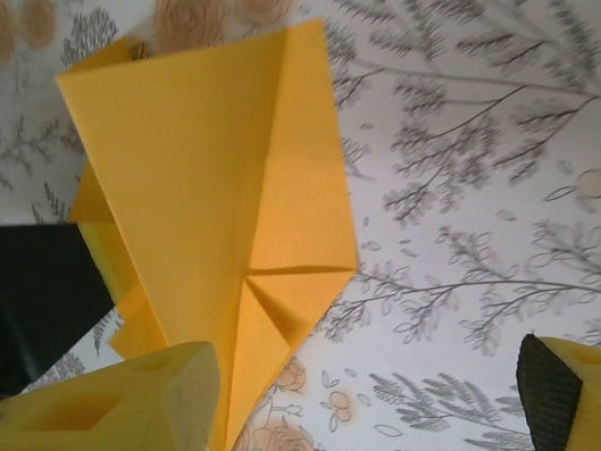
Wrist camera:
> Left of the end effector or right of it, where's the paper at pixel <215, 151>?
left
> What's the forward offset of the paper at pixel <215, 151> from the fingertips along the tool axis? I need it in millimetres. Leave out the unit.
80
